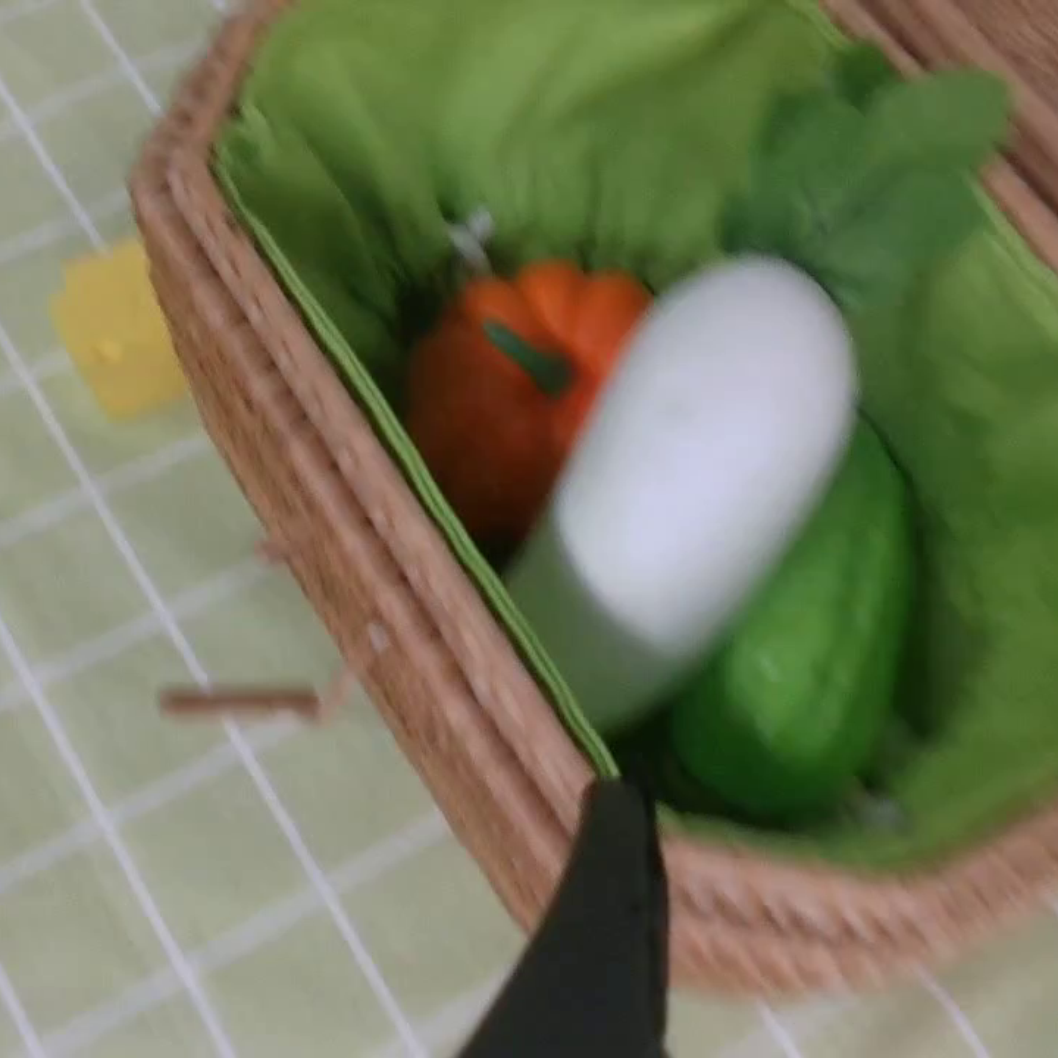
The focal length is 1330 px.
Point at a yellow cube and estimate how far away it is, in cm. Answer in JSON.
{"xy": [108, 313], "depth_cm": 37.1}
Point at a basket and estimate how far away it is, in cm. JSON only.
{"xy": [786, 923], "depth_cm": 22.8}
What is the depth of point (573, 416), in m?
0.327
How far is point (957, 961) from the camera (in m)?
0.340
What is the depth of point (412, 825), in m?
0.351
